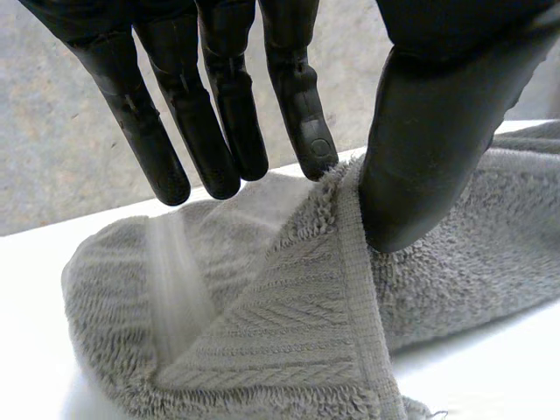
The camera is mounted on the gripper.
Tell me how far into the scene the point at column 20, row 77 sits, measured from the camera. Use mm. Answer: 476 mm
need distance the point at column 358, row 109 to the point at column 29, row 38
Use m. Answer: 0.589 m
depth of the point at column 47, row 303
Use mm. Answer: 307 mm
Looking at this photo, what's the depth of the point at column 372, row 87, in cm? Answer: 75.9 cm
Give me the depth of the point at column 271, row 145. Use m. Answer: 0.674 m
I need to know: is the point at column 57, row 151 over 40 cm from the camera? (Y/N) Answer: Y
